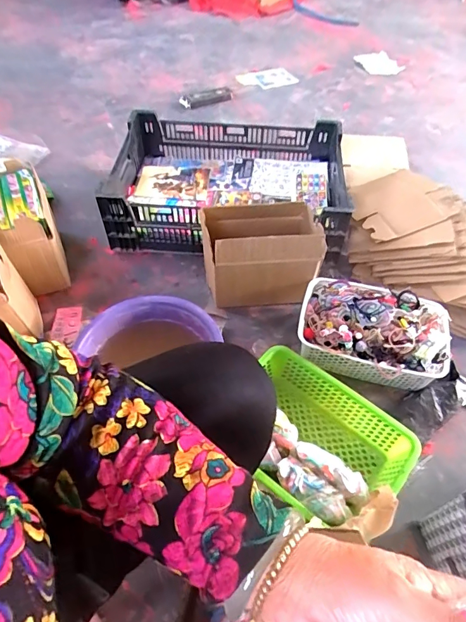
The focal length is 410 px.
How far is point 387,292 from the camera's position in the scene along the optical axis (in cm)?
89.3

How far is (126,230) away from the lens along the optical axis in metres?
1.054

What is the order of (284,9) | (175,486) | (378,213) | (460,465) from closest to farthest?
(175,486) → (460,465) → (378,213) → (284,9)

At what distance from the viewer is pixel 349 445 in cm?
80.3

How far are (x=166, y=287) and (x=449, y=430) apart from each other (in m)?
0.717

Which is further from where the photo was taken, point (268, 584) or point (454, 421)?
point (454, 421)

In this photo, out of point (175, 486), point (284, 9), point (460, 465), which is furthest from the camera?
point (284, 9)

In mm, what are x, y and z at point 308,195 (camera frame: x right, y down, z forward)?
(206, -315, 1132)

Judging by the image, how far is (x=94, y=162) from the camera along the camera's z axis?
4.521 ft

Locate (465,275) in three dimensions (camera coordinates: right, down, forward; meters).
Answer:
(0.529, -0.080, 0.946)

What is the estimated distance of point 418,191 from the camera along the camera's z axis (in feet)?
3.602

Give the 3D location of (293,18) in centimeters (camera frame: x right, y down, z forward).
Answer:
(29.2, -140.9, 200.0)

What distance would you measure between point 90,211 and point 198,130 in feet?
1.283

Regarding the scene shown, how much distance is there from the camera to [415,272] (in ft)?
3.201

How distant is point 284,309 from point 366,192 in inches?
18.31

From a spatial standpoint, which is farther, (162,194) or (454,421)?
(162,194)

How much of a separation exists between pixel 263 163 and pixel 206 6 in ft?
4.472

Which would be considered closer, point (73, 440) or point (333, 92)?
point (73, 440)

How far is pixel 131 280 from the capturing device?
1.095 m

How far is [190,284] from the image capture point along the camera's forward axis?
1.055 meters

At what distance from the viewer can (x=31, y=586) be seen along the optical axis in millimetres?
219

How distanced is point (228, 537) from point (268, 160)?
1140mm

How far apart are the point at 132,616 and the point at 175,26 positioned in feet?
7.617
